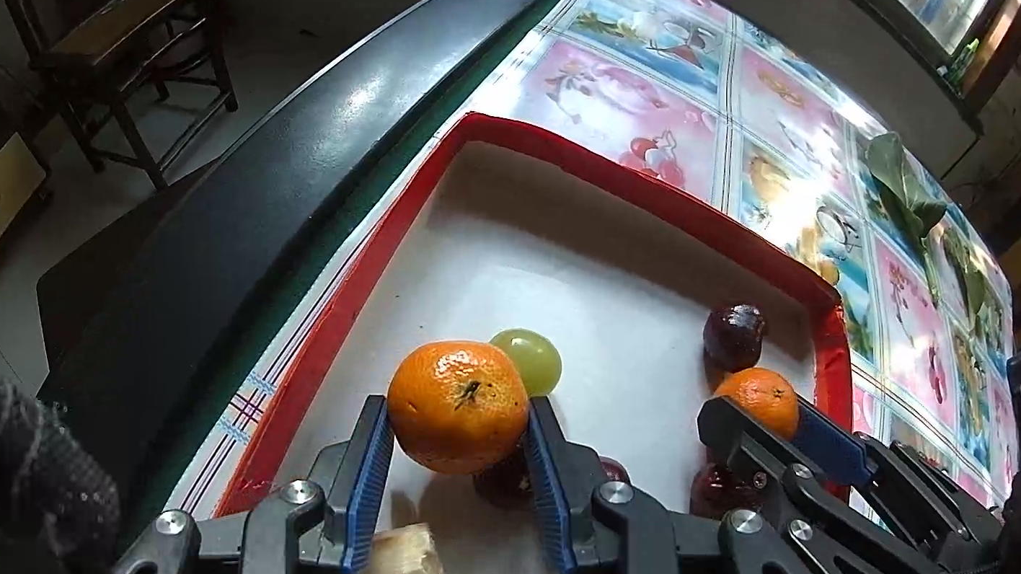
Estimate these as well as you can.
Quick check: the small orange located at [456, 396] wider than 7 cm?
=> No
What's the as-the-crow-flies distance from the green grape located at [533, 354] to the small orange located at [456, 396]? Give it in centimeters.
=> They're about 4 cm apart.
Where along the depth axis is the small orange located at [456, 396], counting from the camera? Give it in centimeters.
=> The small orange located at [456, 396] sits about 10 cm away.
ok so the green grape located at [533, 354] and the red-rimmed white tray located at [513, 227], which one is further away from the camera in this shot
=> The red-rimmed white tray is farther.
